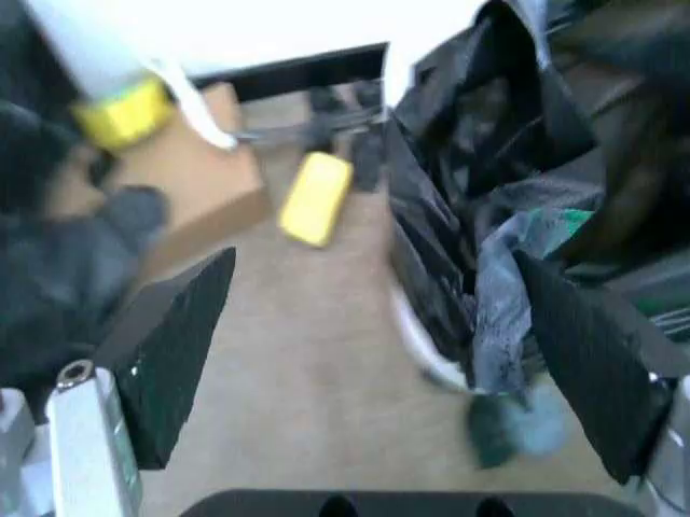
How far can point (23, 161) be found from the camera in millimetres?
493

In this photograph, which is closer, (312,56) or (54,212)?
(54,212)

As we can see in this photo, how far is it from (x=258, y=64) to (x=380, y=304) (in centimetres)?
38.7

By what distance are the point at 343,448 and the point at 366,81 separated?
0.500 meters

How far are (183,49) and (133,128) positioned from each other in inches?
5.19

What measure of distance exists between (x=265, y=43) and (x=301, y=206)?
22.6cm

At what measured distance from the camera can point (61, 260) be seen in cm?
44.3

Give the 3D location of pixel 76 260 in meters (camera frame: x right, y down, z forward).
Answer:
(-0.343, -0.002, 0.448)

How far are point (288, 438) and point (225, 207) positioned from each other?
265mm

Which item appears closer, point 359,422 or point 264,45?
point 359,422

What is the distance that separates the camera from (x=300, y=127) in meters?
0.608

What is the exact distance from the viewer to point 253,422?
1.546 ft

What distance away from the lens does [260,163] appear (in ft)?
2.000

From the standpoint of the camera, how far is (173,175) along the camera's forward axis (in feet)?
1.725

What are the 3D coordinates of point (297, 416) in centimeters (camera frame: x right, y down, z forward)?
(-6.1, 15.6, 47.2)

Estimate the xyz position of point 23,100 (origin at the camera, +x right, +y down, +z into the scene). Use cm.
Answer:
(-45.6, -17.3, 49.7)

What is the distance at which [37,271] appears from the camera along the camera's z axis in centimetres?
42.9

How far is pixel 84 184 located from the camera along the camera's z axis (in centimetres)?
51.5

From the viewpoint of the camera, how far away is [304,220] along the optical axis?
0.540m

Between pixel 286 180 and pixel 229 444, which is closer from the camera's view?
pixel 229 444

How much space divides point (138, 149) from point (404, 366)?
0.467 m
